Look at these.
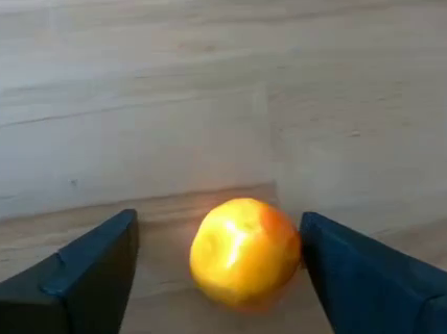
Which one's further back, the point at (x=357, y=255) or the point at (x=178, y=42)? The point at (x=178, y=42).
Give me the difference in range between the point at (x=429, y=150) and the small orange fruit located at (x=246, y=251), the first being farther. Roughly 1.4 inches.
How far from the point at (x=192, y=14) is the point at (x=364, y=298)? Roughly 3.6 inches.
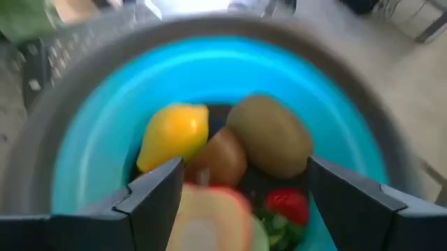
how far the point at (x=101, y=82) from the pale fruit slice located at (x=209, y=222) Roughly 3.9 inches.
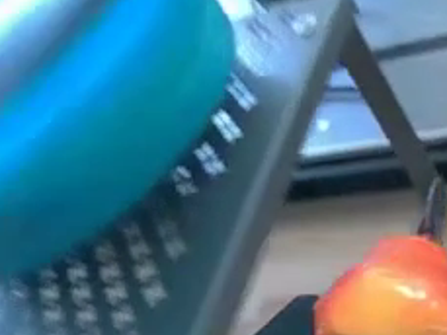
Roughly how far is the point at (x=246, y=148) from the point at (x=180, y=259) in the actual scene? Roughly 1.6 inches.
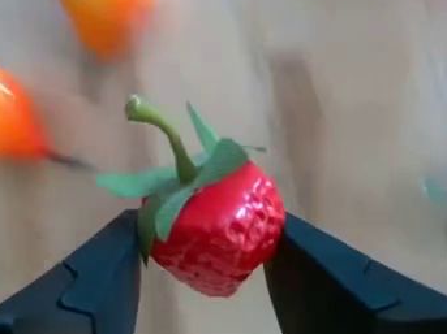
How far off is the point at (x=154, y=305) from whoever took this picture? Roughly 5.7 inches.
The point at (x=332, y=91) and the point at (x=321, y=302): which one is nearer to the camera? The point at (x=321, y=302).
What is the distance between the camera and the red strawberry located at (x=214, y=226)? Roughly 3.3 inches.
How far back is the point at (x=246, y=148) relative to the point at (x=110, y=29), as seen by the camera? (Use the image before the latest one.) Roughly 1.2 inches.
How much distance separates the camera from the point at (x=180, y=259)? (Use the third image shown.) Roughly 7.0 inches.
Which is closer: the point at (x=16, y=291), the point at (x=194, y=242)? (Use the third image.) The point at (x=194, y=242).
